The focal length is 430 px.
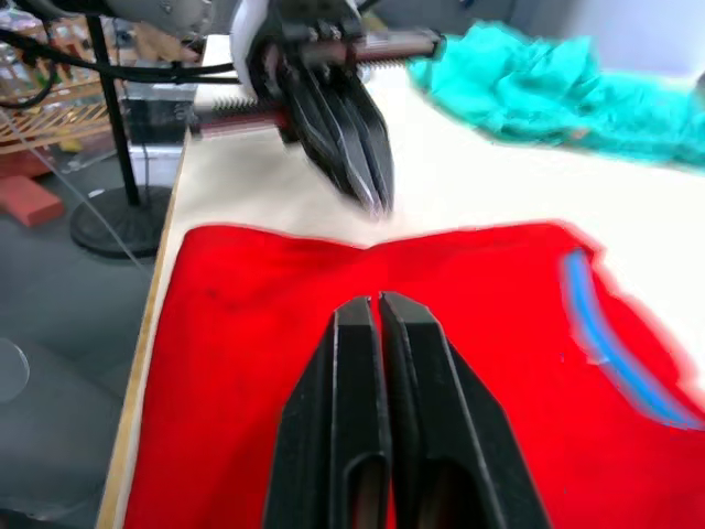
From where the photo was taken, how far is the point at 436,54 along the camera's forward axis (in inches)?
8.31

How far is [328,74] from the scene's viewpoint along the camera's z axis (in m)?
0.195

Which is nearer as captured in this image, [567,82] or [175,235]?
[175,235]

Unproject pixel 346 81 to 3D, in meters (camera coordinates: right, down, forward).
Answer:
(-0.003, -0.082, 0.197)

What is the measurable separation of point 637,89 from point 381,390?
519 mm

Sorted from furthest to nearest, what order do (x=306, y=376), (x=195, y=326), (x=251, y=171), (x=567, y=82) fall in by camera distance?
(x=567, y=82) > (x=251, y=171) > (x=195, y=326) > (x=306, y=376)

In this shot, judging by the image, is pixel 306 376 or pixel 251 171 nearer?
pixel 306 376

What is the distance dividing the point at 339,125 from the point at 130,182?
3.342 ft

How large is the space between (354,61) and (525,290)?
0.134 meters

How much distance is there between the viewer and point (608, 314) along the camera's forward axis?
0.200 meters

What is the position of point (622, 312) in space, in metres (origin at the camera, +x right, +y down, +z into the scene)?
(0.129, 0.025, 0.203)

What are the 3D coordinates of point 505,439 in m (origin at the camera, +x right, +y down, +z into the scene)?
(0.021, 0.025, 0.060)

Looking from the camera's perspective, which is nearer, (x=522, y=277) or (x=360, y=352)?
(x=360, y=352)

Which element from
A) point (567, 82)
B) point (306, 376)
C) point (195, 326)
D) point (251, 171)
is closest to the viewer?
point (306, 376)

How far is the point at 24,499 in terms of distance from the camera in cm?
29.1

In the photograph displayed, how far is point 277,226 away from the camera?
8.95 inches

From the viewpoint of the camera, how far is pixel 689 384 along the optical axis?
0.592 feet

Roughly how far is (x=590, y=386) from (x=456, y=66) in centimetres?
37.6

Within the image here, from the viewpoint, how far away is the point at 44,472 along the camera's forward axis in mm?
288

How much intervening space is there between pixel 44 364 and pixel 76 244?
861mm

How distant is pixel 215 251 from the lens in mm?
190

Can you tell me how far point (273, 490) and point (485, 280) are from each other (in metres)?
0.171

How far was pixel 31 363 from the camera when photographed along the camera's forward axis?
28.7 cm
